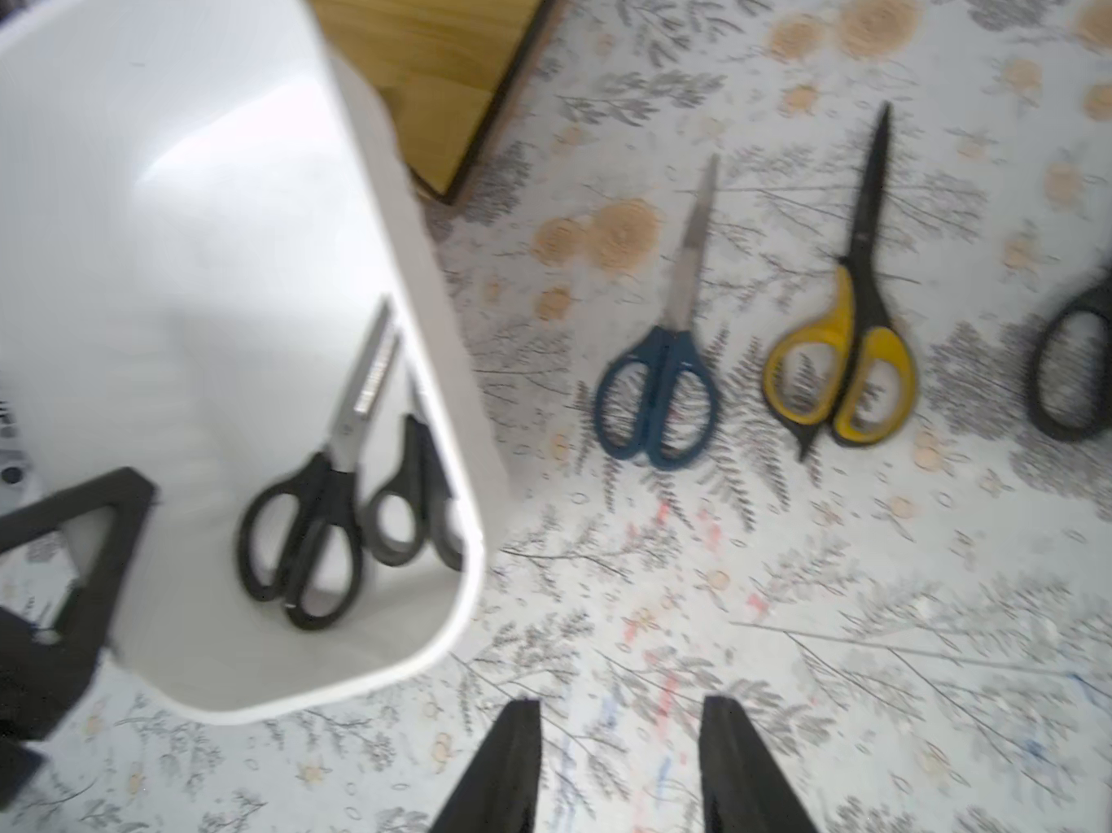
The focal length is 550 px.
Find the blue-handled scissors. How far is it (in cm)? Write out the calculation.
Location: (667, 357)
Endpoints: (645, 453), (716, 156)
Size in the image = sqrt((716 - 645)**2 + (453 - 156)**2) = 305 px
Real size ~ 16.5 cm
Distance = focal length * real size / size in the image = 550 * 16.5 / 305 = 29.8 cm
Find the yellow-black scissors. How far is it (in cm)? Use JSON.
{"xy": [857, 333], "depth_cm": 25.7}
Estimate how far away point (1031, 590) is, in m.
0.225
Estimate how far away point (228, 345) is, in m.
0.266
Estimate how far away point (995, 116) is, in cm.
26.9
